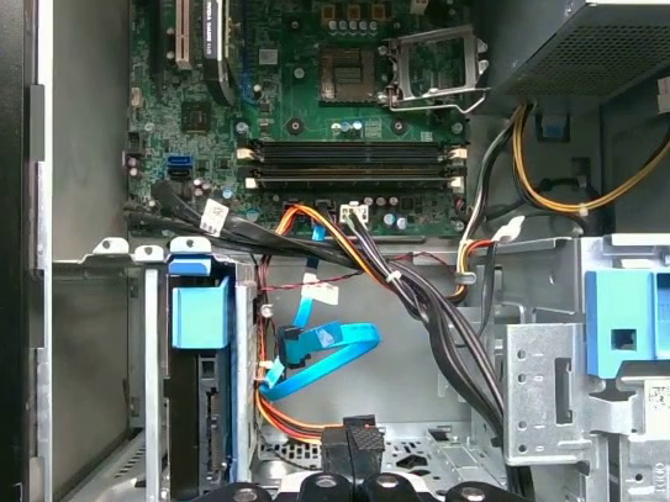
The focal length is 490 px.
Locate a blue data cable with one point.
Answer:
[351,334]

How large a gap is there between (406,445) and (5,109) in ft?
1.02

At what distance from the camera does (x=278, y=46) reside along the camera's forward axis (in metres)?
0.36

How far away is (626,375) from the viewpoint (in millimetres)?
215

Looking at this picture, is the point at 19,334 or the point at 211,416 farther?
the point at 211,416

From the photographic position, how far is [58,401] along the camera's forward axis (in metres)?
0.24

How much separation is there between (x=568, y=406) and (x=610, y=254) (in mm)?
68

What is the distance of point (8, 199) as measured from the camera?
18.8 cm

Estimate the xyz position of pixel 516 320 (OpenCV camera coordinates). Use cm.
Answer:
(10.5, 4.0, 28.6)

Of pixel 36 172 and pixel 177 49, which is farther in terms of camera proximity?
pixel 177 49

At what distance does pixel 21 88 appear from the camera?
0.19m

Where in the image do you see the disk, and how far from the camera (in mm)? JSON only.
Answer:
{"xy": [199, 391], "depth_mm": 211}

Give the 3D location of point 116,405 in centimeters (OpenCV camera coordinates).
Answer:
(-14.6, 10.3, 31.9)

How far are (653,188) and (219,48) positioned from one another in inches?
11.09

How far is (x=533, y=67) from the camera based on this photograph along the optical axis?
0.955 feet

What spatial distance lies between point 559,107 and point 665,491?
0.26 metres

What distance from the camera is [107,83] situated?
31.3 centimetres

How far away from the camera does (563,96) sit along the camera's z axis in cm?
34.0

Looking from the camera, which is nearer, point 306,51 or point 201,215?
point 201,215
